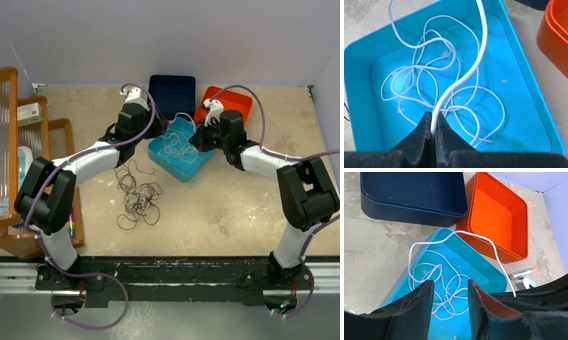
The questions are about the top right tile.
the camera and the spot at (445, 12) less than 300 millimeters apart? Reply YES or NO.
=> YES
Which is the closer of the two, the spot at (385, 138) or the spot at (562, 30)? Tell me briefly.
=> The spot at (562, 30) is closer.
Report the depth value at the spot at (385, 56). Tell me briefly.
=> 274 millimeters from the camera.
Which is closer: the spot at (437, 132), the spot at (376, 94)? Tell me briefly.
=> The spot at (437, 132) is nearer the lens.
